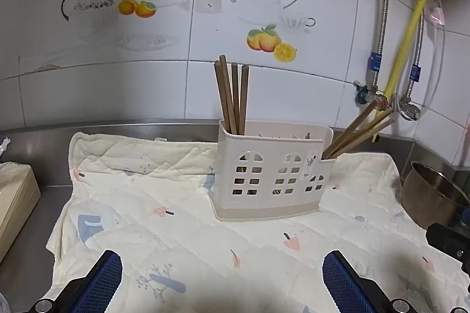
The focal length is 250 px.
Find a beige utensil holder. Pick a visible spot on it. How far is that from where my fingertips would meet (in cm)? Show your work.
Where the fingertips would meet: pixel (221, 247), depth: about 13.1 cm
Beige utensil holder: pixel (272, 171), depth: about 35.4 cm
Ahead = object depth - fingertip depth = 35.4 - 13.1 = 22.3 cm
Right of the fingertips: about 7.3 cm
Down from the fingertips: about -5.0 cm
Total distance = sqrt(ahead^2 + right^2 + down^2) = sqrt(22.3^2 + 7.3^2 + (-5.0)^2) = 24.0 cm
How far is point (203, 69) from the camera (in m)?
0.40
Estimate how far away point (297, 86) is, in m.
0.45
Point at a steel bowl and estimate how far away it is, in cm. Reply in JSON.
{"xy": [430, 199], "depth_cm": 37.0}
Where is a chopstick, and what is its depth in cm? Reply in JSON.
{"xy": [331, 150], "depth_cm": 35.6}
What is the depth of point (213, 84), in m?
0.42
